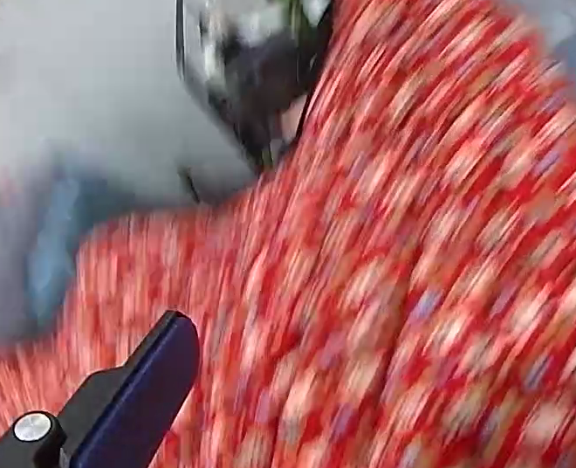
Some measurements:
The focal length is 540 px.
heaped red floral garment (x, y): x=415, y=335
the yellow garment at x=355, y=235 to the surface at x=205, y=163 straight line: no yellow garment in this image
